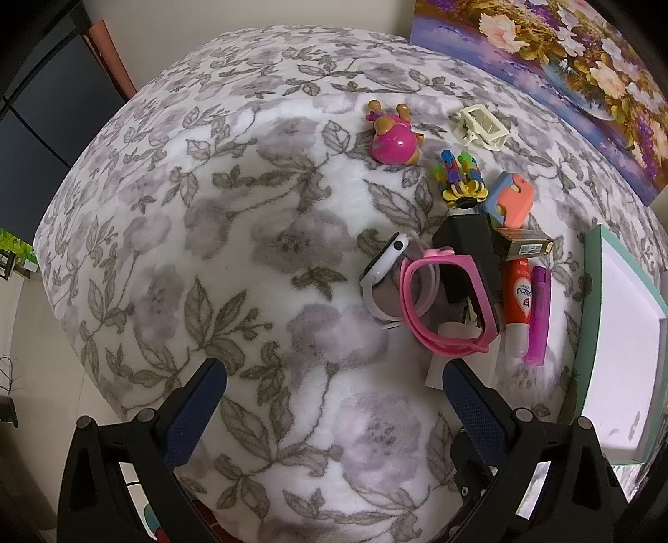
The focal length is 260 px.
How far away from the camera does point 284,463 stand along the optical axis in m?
0.143

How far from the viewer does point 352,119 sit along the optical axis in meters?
0.220

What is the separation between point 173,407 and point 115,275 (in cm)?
21.3

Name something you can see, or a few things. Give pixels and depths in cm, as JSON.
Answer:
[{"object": "floral cloth", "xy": [259, 233], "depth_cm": 18.9}]

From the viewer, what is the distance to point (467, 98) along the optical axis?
0.231 meters

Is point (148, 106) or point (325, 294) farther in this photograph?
point (148, 106)

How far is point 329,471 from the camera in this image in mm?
140

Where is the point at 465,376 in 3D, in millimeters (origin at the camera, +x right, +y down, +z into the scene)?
(52, 35, 86)

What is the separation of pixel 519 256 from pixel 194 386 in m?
0.204

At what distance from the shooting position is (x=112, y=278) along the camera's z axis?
188 mm

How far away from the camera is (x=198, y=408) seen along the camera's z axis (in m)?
0.078

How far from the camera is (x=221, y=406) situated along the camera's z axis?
0.509 ft

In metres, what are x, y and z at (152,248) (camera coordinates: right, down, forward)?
(-0.167, -0.036, 0.193)

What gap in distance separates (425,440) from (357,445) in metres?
0.047

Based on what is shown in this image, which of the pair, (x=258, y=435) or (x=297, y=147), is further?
(x=297, y=147)

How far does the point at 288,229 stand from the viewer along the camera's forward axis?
0.189 metres

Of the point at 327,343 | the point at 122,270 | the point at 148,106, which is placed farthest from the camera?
the point at 148,106

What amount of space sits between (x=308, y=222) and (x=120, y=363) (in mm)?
211
